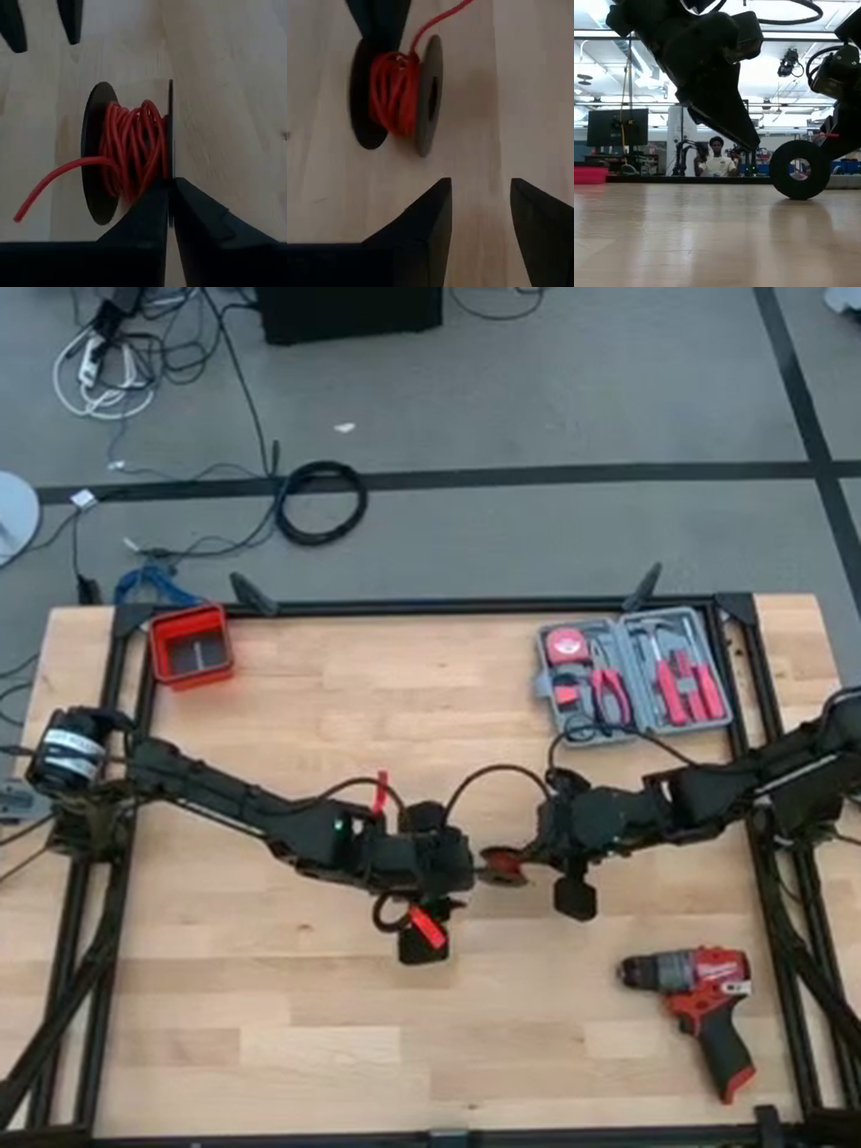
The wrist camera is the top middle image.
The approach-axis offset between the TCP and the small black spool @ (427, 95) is 0.05 metres.
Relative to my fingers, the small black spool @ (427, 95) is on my left.
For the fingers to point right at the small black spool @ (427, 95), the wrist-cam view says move up.
